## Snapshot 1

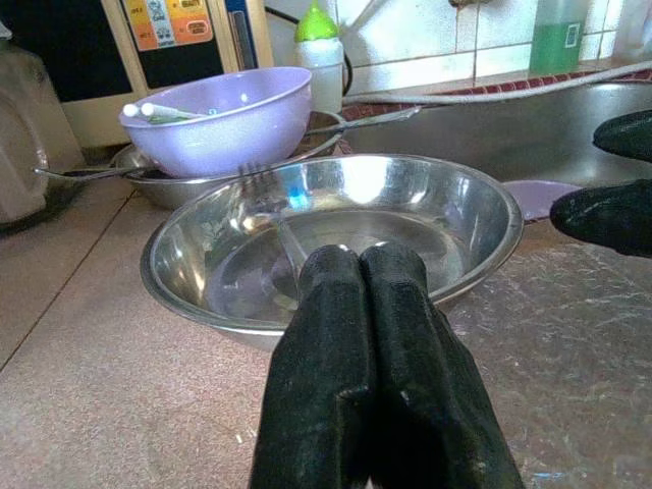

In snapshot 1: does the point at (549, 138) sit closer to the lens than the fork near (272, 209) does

Nope.

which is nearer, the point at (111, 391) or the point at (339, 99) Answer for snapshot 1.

The point at (111, 391).

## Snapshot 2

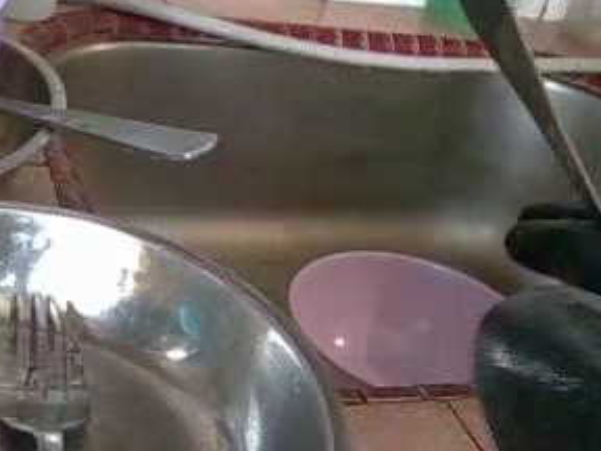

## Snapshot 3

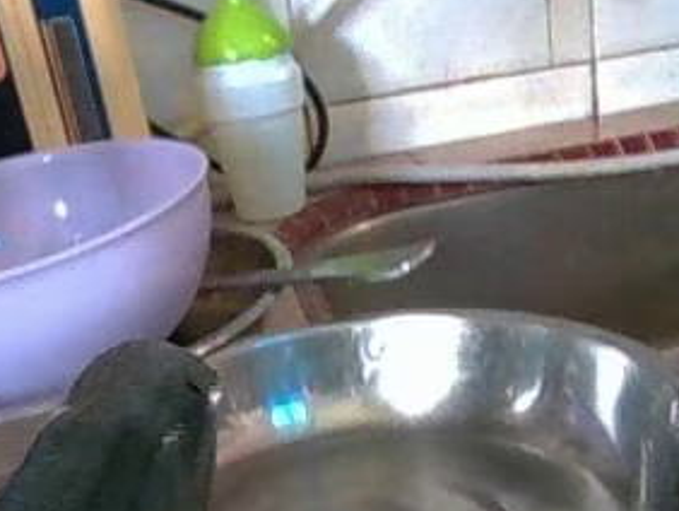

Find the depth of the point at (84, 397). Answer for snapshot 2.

218 millimeters.

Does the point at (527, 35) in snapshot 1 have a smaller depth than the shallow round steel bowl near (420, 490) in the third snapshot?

Nope.

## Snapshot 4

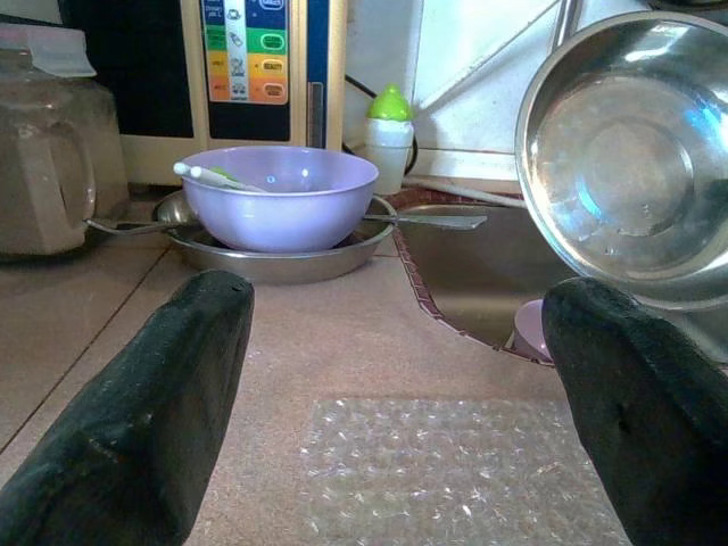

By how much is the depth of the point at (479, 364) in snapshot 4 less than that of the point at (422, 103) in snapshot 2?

338 millimeters.

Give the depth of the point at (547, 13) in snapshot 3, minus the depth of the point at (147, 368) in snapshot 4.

547 millimeters.

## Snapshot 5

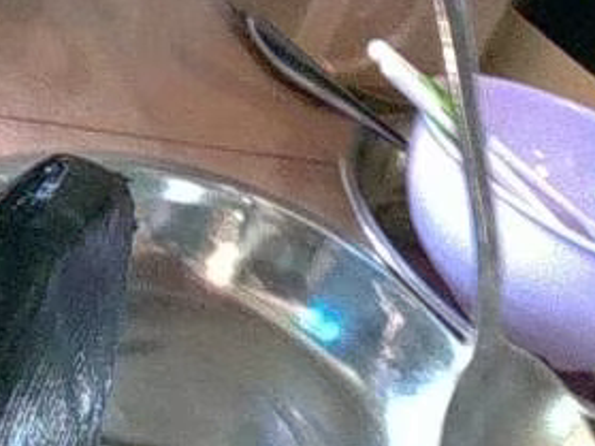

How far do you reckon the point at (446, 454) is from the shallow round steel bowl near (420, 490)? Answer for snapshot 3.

15 millimeters.

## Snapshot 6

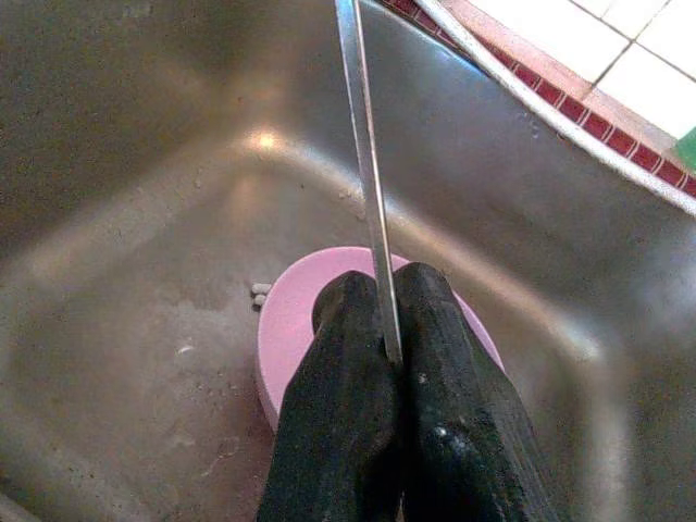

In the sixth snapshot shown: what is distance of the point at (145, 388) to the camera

238 millimeters.

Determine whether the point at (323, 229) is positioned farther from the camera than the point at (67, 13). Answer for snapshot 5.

Nope.

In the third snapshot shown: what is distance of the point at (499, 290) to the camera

545 millimeters.

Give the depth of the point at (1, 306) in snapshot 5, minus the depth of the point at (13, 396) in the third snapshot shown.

-223 millimeters.

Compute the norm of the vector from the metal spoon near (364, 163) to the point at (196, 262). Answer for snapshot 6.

234 millimeters.

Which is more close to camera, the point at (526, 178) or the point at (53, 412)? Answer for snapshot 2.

The point at (53, 412).

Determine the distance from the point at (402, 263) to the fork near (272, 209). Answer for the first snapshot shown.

160 millimeters.

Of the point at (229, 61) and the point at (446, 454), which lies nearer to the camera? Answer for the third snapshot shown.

The point at (446, 454).

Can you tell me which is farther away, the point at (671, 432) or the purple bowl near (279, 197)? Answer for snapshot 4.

The purple bowl near (279, 197).

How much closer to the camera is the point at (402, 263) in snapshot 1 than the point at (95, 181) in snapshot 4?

232 millimeters.

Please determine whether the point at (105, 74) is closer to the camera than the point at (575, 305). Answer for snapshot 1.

Nope.

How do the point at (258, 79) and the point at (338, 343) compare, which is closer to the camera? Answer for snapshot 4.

The point at (338, 343).

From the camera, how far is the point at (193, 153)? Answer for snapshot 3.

350 millimeters.

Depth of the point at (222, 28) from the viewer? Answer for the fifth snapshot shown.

456 millimeters.

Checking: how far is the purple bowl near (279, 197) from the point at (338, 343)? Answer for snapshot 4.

96 millimeters.

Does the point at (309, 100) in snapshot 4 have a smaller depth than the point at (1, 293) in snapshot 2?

Nope.

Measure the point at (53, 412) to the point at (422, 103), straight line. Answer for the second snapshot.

420 millimeters.

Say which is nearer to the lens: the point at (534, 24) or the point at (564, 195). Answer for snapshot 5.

The point at (564, 195).

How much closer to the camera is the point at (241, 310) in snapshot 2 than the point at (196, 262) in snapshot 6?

52 millimeters.

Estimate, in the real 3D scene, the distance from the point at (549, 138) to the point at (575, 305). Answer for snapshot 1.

442 millimeters.

